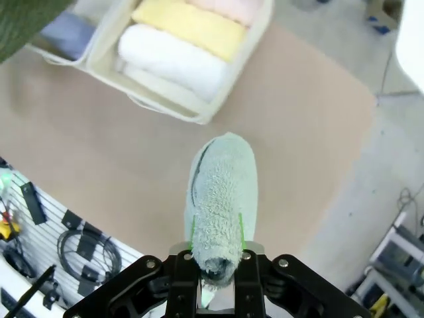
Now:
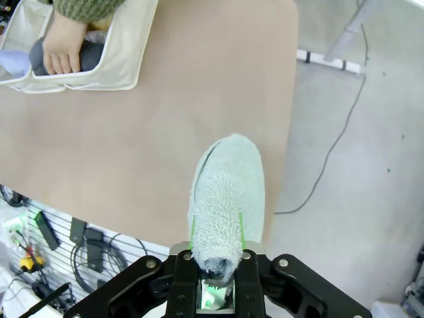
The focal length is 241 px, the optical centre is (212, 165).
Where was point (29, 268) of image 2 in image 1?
[6, 237]
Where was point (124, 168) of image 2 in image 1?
[167, 200]
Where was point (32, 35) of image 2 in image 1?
out of view
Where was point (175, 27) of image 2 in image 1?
[271, 76]
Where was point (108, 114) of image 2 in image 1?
[165, 138]
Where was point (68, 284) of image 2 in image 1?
[54, 267]
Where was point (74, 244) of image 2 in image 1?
[66, 229]
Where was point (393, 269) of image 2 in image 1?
hidden
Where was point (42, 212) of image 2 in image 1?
[31, 183]
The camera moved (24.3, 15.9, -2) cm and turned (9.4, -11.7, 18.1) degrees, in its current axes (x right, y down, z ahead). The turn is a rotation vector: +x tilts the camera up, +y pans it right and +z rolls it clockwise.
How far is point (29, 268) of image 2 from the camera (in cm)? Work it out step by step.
Match in image 1: (6, 237)
Lens distortion: too large to triangulate
Depth by eye ≈ 69.2 cm
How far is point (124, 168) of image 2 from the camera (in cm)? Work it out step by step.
Match in image 1: (167, 200)
Lens distortion: too large to triangulate
Depth by eye ≈ 51.2 cm
